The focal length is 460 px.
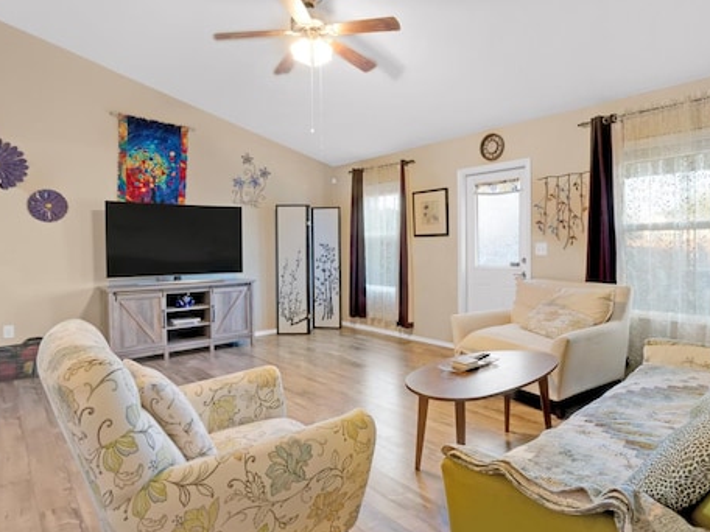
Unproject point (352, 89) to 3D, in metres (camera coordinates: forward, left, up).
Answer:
(4.29, 0.01, 1.66)

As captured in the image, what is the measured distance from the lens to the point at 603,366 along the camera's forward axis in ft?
9.95

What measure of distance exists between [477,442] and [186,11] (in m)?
3.74

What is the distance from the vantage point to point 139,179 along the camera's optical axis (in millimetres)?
5128

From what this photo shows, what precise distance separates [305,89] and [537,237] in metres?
2.65

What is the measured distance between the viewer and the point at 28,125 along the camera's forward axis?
4549mm

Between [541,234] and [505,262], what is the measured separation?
1.77 feet

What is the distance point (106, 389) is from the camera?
1.18m

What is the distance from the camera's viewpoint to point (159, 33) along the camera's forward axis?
13.3 feet

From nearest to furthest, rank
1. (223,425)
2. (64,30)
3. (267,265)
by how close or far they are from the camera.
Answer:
(223,425)
(64,30)
(267,265)

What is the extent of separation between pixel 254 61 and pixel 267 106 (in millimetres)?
911

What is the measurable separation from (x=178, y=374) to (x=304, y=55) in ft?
9.82

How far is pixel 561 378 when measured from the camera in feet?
9.10

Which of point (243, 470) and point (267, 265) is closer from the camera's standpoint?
point (243, 470)

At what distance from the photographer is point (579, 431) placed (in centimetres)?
169

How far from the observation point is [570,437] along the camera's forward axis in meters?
1.63

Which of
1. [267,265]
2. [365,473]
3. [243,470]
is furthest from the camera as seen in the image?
[267,265]

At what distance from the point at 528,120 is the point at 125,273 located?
420 cm

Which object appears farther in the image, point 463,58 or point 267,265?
point 267,265

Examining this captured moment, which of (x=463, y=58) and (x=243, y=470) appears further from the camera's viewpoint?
(x=463, y=58)

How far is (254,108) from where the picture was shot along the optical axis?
5165 millimetres

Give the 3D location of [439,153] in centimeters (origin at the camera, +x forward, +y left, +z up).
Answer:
(502, -96, 126)

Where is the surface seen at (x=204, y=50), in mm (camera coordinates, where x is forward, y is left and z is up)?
(4180, 1306, 1910)
